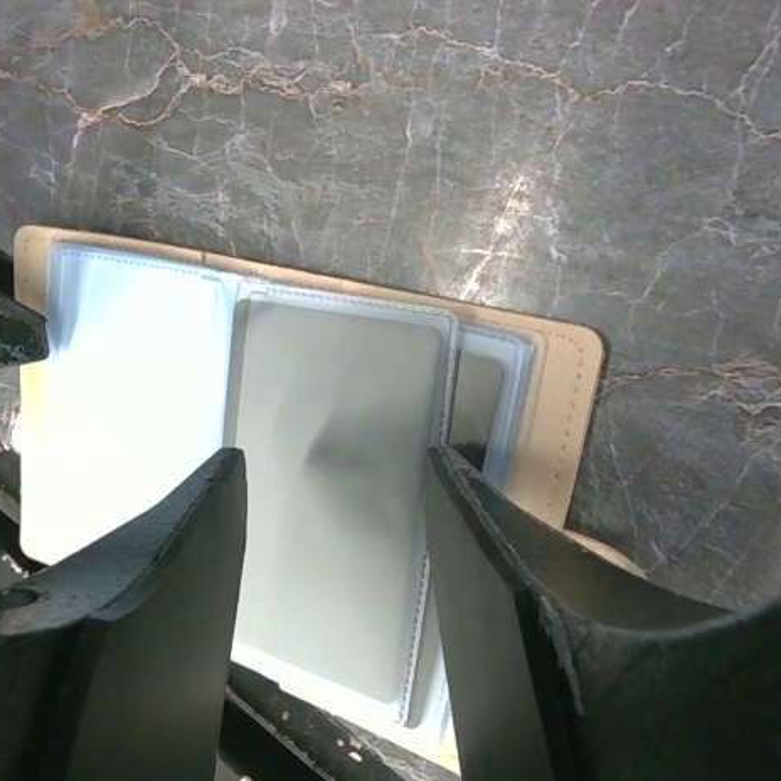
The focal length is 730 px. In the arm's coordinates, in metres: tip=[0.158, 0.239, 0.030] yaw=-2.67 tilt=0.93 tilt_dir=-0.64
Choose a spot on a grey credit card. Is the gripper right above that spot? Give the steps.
Grey credit card: at (339, 394)
Where the gripper would land: (372, 451)
Gap right in the image ≈ -0.008 m
Gap up in the image ≈ 0.013 m
Image right, in the arm's axes = (cos(yaw), sin(yaw)) = (cos(-2.67), sin(-2.67)) = (-0.891, -0.454)
Image up, in the arm's axes = (-sin(yaw), cos(yaw)) = (0.454, -0.891)
Move = gap right × image right + gap up × image up = -0.008 × (-0.891, -0.454) + 0.013 × (0.454, -0.891) = (0.013, -0.008) m
Target = tip + move = (0.158, 0.239) + (0.013, -0.008) = (0.171, 0.231) m
Length of the move = √(0.013² + (-0.008)²) = 0.015 m
Lined up (within 0.02 m)? 0.015 < 0.02, so yes
